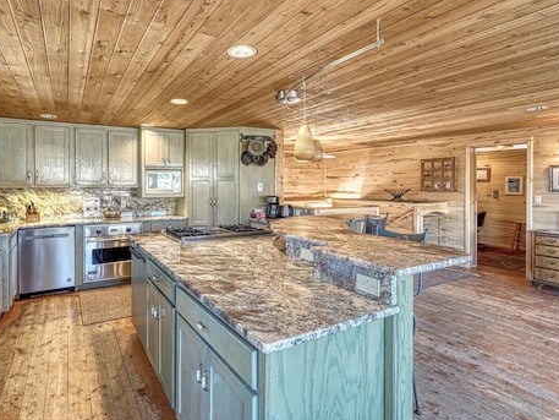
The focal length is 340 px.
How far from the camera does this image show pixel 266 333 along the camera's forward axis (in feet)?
3.79

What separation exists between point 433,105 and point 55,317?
4.66 meters

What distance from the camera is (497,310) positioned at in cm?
422

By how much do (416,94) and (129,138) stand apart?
3826 millimetres

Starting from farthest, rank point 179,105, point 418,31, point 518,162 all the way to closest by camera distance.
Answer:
point 518,162
point 179,105
point 418,31

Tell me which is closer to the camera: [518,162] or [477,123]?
[477,123]

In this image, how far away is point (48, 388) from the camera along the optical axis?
2260 millimetres

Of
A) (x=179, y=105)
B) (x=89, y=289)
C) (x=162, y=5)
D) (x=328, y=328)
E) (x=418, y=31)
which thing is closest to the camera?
(x=328, y=328)

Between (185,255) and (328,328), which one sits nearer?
(328,328)

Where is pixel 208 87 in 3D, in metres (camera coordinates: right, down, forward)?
(-0.63, -1.08, 2.91)

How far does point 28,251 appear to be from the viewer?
3.87m

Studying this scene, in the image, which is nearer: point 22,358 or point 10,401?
point 10,401

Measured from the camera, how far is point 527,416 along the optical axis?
2.34 m

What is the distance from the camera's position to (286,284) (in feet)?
5.62

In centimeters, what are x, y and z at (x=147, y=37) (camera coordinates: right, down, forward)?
(-78, -101, 188)

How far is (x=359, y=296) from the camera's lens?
1587 mm

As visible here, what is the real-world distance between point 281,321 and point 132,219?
4.00 metres

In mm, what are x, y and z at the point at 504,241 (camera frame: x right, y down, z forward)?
(4886, 669, 8258)

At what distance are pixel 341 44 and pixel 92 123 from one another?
149 inches

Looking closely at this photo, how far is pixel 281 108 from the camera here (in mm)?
3781

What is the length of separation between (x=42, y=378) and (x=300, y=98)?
302 cm

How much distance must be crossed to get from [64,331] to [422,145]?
21.0 ft

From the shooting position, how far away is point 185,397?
1777 mm
